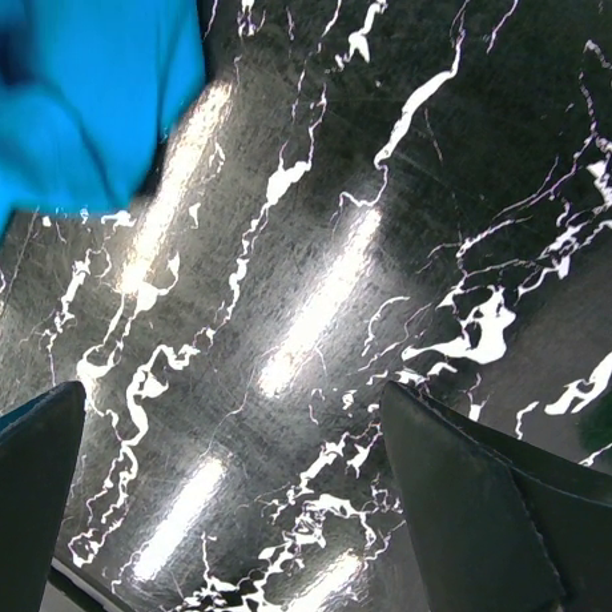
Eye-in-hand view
What lateral offset do the fingertips have to make up to be aligned with the cloth at pixel <69, 92>?
[A] 3 inches to the left
[B] 3 inches to the right
A
Please tell me the depth of the cloth at pixel <69, 92> as seen from the camera.
[A] 7 inches
[B] 11 inches
B
